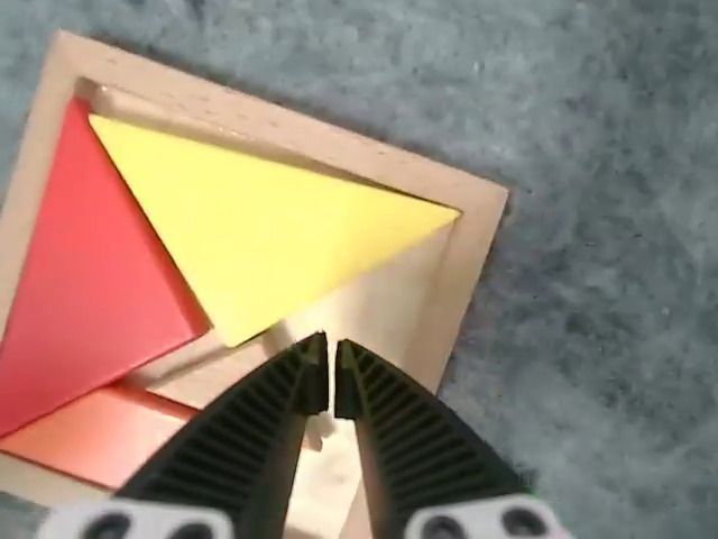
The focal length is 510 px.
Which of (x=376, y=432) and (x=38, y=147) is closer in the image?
(x=376, y=432)

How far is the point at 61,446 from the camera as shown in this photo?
0.136 metres

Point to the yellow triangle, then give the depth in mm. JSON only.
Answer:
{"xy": [268, 240], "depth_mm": 130}

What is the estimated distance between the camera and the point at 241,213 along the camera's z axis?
0.424 ft

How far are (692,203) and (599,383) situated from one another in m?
0.053

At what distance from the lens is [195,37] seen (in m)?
0.136

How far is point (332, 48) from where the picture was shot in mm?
134

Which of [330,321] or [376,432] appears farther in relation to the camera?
[330,321]

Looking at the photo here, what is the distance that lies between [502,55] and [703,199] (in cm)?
6.5

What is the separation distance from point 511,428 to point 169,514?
10.0cm

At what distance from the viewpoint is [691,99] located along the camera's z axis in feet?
0.432

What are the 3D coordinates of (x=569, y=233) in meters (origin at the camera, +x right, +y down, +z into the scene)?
(0.057, -0.008, 0.135)

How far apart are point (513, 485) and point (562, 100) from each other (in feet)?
0.321

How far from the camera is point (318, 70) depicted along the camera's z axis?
5.30 inches

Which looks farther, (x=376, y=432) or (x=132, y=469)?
(x=132, y=469)

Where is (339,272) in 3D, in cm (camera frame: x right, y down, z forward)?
(-0.3, 0.2, 13.0)

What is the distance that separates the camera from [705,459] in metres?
0.140

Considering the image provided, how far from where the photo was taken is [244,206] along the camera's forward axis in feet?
0.424
